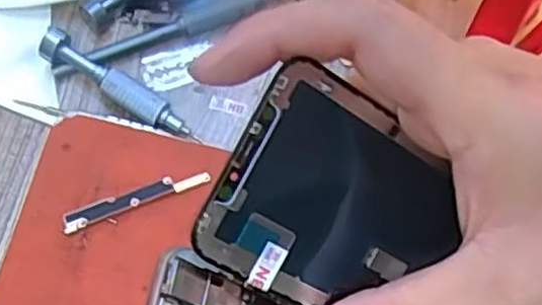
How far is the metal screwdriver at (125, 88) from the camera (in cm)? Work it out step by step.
Edges: (42, 37), (193, 136)
Actual size across the line of sight ≈ 9.3 cm
Size in the image = √((193 - 42)² + (136 - 37)²) = 181 px
Focal length ≈ 710 px
Depth = focal length × actual size / size in the image = 710 × 9.3 / 181 = 36.5 cm
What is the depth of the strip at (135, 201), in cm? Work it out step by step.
Edges: (62, 228), (207, 172)
Actual size across the line of sight ≈ 6.9 cm
Size in the image = √((207 - 62)² + (228 - 172)²) = 155 px
Depth = focal length × actual size / size in the image = 710 × 6.9 / 155 = 31.6 cm
